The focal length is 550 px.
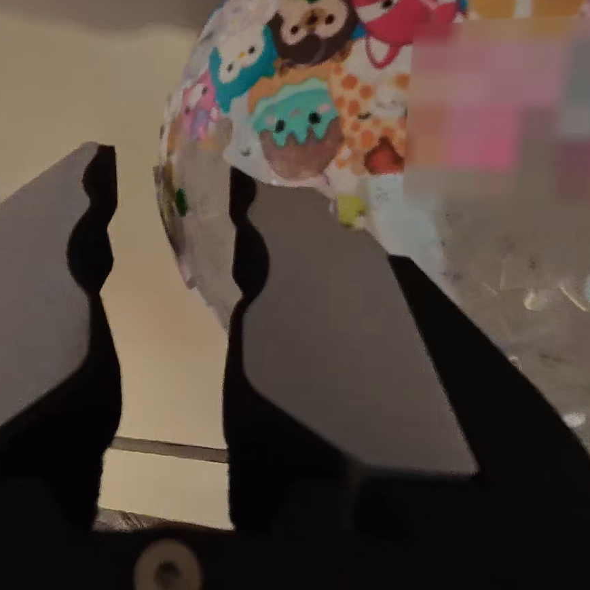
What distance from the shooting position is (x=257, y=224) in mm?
99

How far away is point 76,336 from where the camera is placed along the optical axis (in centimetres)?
7.4

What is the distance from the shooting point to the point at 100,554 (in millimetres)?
53

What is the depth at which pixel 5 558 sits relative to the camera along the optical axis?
50 millimetres

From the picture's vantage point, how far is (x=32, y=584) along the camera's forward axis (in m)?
0.050

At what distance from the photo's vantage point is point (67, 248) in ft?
0.283

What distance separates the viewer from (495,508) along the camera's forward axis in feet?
0.229

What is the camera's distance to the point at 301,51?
84 millimetres
